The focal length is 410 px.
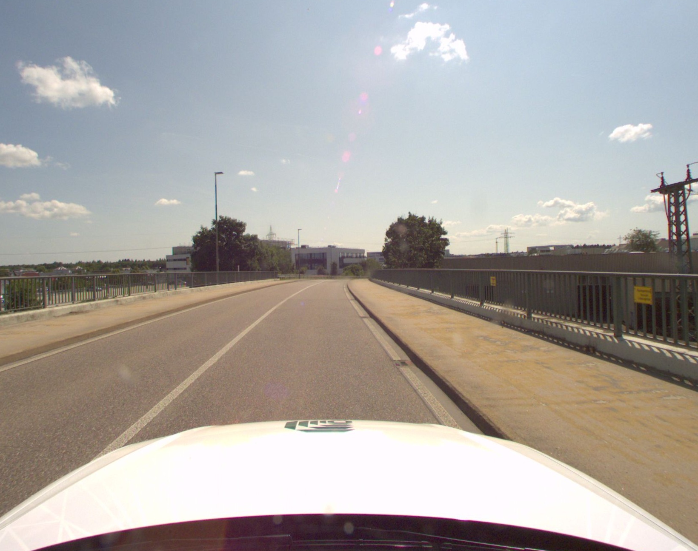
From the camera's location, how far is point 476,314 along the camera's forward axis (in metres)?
10.6

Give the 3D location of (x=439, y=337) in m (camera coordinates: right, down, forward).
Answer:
(1.60, 1.12, 7.83)

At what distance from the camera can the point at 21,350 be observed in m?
6.51

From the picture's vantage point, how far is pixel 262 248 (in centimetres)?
5515

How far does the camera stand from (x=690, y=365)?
4837mm

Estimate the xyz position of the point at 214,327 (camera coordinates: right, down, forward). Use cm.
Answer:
(-343, 128, 1012)

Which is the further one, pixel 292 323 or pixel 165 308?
pixel 165 308

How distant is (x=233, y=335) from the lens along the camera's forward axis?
880 cm

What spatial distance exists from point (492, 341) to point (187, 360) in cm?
506

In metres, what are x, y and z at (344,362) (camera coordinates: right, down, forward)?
(-0.11, 1.33, 6.48)

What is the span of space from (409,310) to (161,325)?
6.88 metres

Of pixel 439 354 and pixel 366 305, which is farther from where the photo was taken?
pixel 366 305

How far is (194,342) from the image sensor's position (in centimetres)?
793

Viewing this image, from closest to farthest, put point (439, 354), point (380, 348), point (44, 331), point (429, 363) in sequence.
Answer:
point (429, 363) → point (439, 354) → point (380, 348) → point (44, 331)

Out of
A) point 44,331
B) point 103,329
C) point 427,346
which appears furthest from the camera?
point 103,329

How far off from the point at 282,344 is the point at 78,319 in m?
6.35

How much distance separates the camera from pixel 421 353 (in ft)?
21.6

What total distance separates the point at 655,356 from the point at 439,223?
48.9 metres

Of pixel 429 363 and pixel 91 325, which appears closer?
pixel 429 363

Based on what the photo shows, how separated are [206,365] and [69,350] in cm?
309

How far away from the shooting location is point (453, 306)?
1275cm

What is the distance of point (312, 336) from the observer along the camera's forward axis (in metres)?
8.83

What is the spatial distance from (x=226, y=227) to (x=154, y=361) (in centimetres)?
4476
